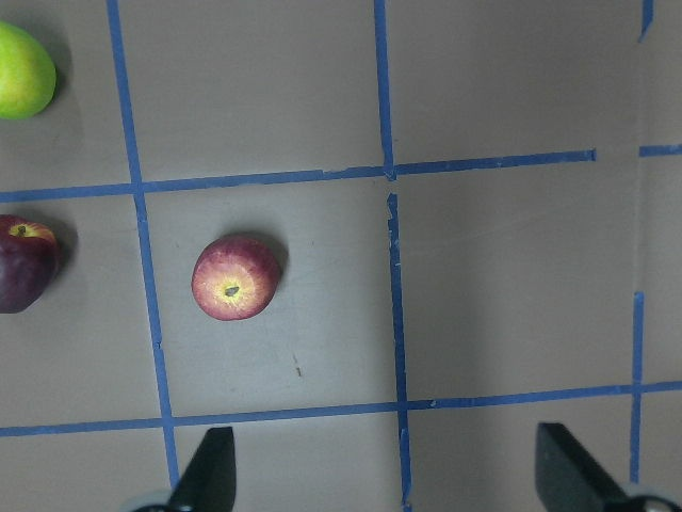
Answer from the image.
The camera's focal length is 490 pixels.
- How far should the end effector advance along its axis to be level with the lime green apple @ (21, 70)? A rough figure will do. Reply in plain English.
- Close to 10 inches.
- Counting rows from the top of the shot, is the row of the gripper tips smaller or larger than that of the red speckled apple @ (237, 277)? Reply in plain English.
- The row number is larger for the gripper tips.
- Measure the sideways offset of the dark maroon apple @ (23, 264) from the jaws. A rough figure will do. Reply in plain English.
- 11 inches to the left, more or less.
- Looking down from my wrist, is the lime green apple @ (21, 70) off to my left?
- Yes
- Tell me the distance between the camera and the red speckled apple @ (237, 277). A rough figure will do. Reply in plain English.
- Approximately 16 inches.
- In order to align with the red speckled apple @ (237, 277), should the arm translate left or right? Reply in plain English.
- Should be left.
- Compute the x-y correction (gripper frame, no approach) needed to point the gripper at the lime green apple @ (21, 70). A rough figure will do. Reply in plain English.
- The in-plane displacement from the gripper axis to the lime green apple @ (21, 70) amounts to 11 inches to the left and 7 inches up.
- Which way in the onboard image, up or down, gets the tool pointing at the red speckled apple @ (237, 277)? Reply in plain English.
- Go up to aim at the red speckled apple @ (237, 277).
